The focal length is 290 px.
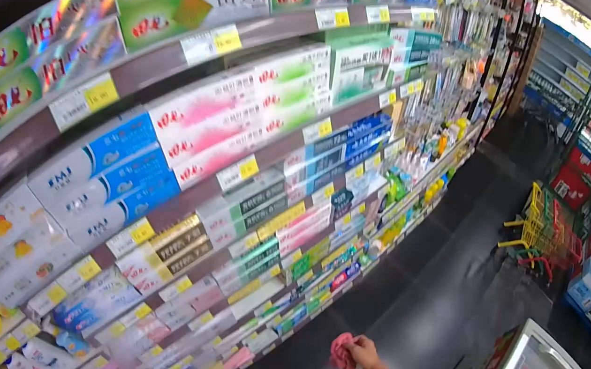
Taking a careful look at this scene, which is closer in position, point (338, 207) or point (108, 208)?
point (108, 208)

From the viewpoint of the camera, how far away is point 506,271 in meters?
1.817

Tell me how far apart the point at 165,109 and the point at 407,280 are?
2035 millimetres

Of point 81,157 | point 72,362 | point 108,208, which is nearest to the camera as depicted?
point 81,157

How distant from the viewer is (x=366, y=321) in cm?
167.4

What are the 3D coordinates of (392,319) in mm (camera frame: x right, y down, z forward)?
(693, 915, 1767)

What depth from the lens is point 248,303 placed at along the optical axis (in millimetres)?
969

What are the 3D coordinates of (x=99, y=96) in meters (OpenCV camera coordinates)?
(-0.226, -0.115, 0.272)

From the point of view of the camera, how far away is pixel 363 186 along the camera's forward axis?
42.13 inches

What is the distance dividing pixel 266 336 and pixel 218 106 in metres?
1.251

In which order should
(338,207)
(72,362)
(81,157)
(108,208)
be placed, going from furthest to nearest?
(338,207)
(72,362)
(108,208)
(81,157)

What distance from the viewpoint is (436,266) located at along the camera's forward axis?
2.048m

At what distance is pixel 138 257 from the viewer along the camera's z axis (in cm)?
52.1

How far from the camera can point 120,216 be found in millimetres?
397

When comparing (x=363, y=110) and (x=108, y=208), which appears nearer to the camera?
(x=108, y=208)

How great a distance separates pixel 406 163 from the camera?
1.526 m

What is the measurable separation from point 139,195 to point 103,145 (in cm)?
11.0

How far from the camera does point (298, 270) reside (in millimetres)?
1105

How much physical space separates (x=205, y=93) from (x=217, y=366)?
4.150 feet

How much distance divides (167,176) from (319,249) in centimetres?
82.6

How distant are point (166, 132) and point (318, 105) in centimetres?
32.7

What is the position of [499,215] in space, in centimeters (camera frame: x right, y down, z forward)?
(188.3, 20.5, 215.9)
